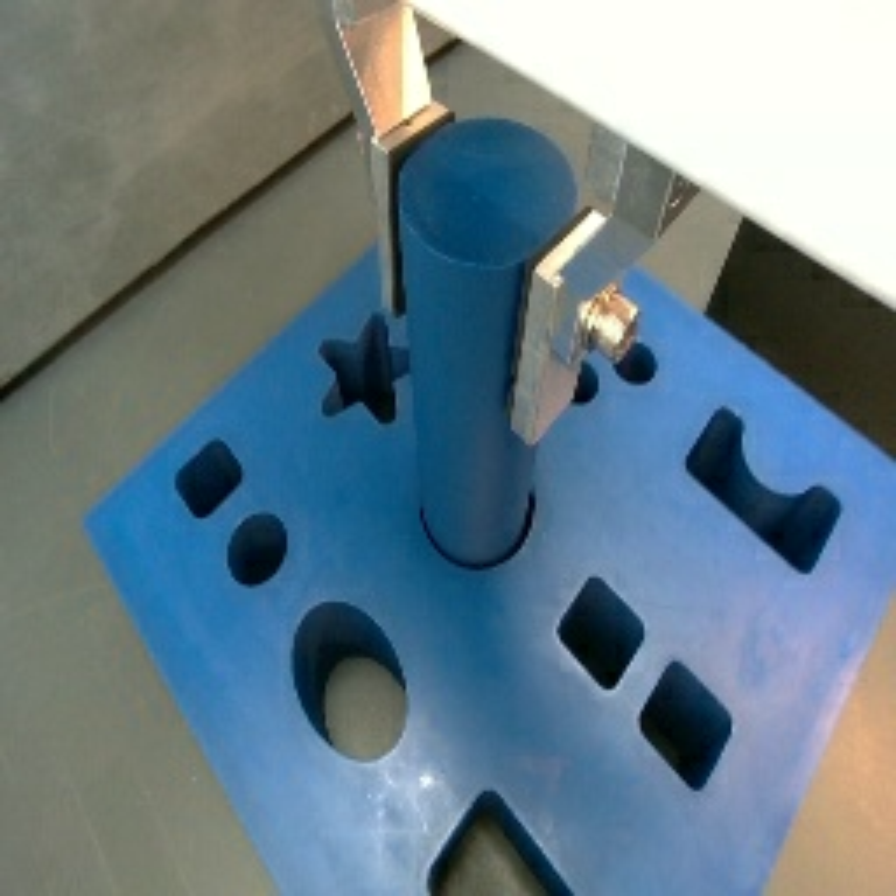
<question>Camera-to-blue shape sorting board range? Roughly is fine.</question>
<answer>about 17 cm</answer>
